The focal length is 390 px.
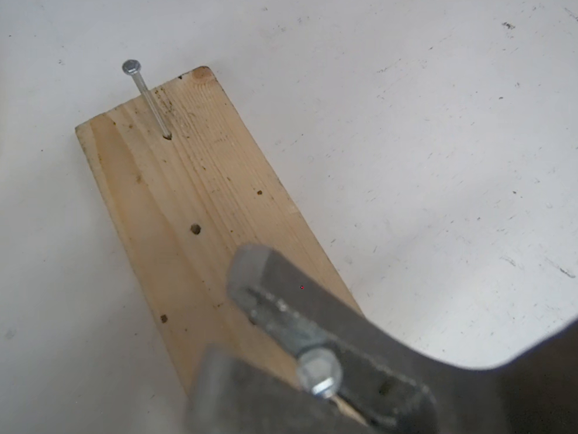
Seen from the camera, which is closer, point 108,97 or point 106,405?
point 106,405

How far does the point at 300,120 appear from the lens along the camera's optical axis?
25.7 cm

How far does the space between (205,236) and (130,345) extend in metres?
0.072

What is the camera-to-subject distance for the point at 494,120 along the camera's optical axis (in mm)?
253

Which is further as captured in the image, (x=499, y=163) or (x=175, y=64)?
(x=175, y=64)

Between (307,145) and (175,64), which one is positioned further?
(175,64)

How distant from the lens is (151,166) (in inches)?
7.97

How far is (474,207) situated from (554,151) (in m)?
0.069

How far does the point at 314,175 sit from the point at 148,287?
0.114 m

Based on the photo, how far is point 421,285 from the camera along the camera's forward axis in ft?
0.711

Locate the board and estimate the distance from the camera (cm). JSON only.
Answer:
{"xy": [185, 192], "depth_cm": 19.6}

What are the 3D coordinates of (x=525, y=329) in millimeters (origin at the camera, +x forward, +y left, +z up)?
(207, -126, -55)

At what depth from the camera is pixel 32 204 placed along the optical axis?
24.1cm

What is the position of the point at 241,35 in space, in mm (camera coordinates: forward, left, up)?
(285, 35, 125)

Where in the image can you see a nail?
(319, 376)

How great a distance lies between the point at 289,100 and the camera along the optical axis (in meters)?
0.263

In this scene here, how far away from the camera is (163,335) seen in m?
0.173

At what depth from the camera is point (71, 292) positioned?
22.1cm

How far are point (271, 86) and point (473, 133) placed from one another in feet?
0.451
